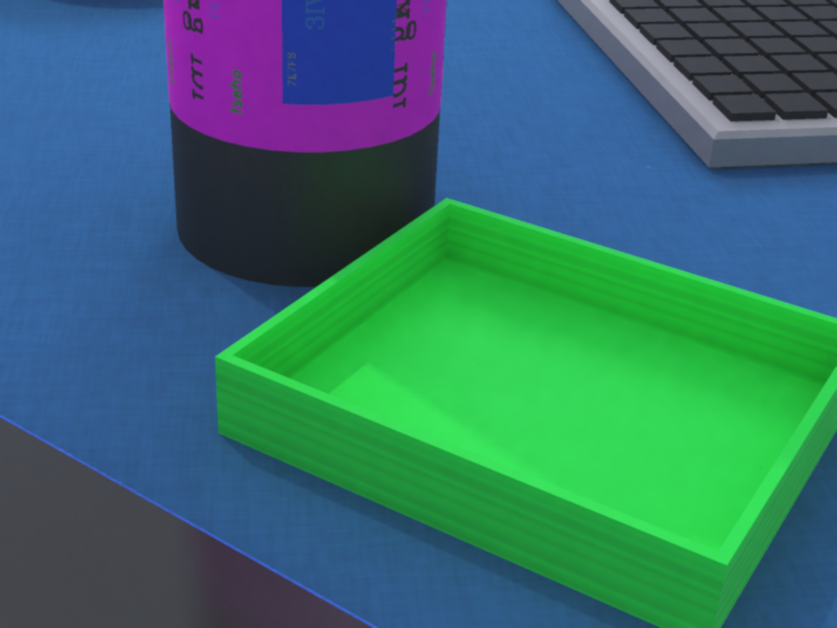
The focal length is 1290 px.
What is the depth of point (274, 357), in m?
0.30
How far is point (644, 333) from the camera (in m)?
0.33
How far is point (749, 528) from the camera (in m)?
0.24
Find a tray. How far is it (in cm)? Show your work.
Location: (551, 404)
Opposite edges: (320, 284), (798, 495)
Apparent size = sqrt((798 - 320)^2 + (495 - 284)^2) = 522 px
Real size: about 12.0 cm
Distance = focal length * real size / apparent size = 1290 * 12.0 / 522 = 29.7 cm
